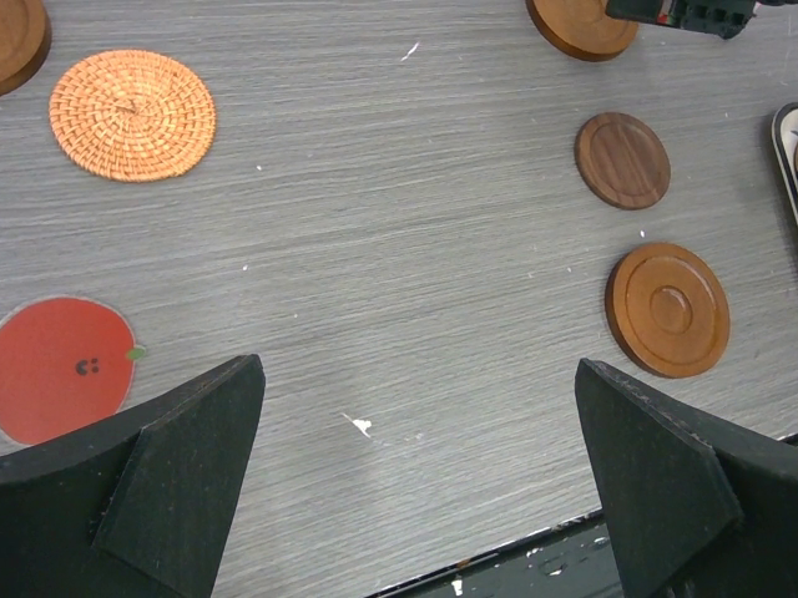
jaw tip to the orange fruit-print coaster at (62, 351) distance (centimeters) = 26
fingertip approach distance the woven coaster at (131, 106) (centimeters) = 24
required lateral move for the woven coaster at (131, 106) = left
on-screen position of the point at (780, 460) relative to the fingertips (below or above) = below
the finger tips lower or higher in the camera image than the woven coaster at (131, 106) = lower
